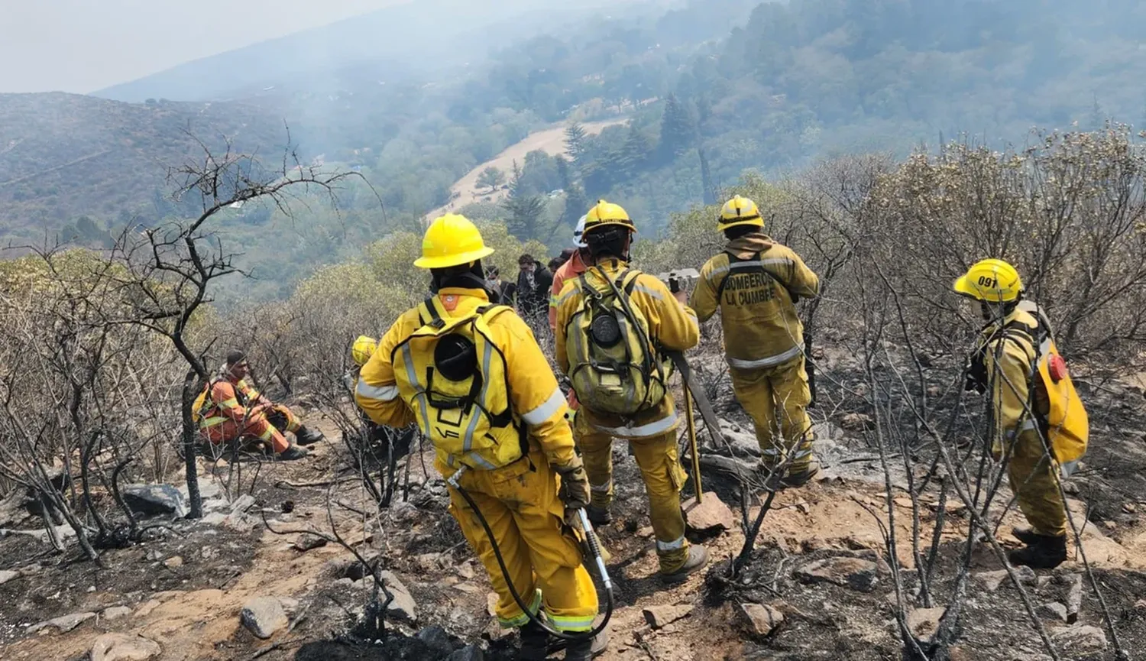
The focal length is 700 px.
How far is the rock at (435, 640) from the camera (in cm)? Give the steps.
Edge pixels: (424, 627), (445, 657)
Real size ≈ 16.2 cm
Size in the image = √((445 - 424)² + (657 - 627)²) = 37 px
Distance = focal length × real size / size in the image = 700 × 16.2 / 37 = 306.5 cm
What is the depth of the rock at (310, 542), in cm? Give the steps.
Edge pixels: (293, 543), (327, 543)
Real size ≈ 21.5 cm
Size in the image = 327 - 293 = 34 px
Distance = focal length × real size / size in the image = 700 × 21.5 / 34 = 442.6 cm
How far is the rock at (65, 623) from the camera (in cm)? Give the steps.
Edge pixels: (27, 632), (95, 614)
Real size ≈ 34.8 cm
Size in the image = √((95 - 27)² + (632 - 614)²) = 70 px
Distance = focal length × real size / size in the image = 700 × 34.8 / 70 = 348.0 cm
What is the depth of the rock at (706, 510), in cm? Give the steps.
Edge pixels: (683, 511), (732, 512)
Real size ≈ 30.4 cm
Size in the image = √((732 - 683)² + (512 - 511)²) = 49 px
Distance = focal length × real size / size in the image = 700 × 30.4 / 49 = 434.3 cm
